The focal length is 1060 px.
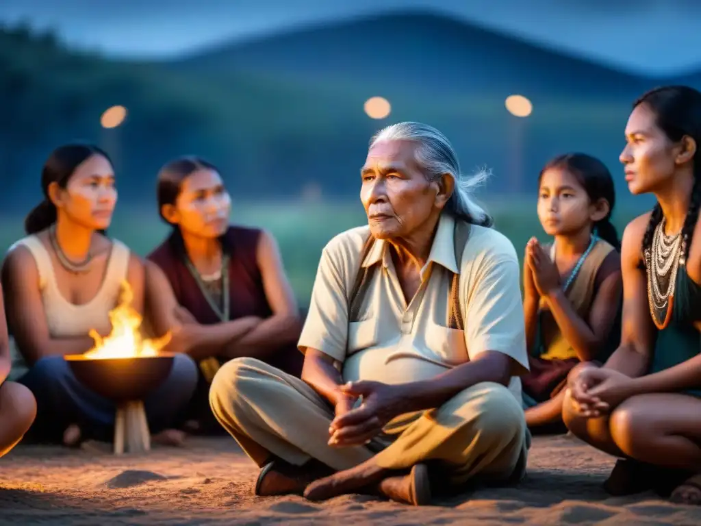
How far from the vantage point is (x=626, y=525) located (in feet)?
11.2

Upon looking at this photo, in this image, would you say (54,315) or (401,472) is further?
(54,315)

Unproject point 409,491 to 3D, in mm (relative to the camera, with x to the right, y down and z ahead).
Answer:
(213, 831, 3848)

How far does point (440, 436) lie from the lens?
384 cm

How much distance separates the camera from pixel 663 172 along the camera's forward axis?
4148 mm

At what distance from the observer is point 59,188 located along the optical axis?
6.85m

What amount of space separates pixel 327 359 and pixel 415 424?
58 centimetres

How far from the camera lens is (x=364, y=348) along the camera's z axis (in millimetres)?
4375

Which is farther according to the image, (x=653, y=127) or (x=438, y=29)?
(x=438, y=29)

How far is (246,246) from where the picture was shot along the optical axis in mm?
7098

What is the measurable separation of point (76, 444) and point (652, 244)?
3.71m

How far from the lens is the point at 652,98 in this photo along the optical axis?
13.8 ft

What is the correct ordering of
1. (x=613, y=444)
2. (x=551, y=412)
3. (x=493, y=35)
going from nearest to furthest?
(x=613, y=444) < (x=551, y=412) < (x=493, y=35)

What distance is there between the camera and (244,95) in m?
12.8

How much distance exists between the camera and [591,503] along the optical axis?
12.3 feet

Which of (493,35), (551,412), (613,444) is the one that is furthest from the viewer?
(493,35)

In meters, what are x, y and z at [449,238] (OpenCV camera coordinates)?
(0.41, -0.10, 4.36)

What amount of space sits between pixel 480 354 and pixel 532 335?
7.90 ft

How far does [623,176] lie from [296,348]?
5333mm

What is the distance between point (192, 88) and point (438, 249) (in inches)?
355

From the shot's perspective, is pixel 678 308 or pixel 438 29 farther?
pixel 438 29

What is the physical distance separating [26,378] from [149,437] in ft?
2.66

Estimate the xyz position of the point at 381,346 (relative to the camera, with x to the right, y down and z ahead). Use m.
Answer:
(0.13, 0.34, 4.32)
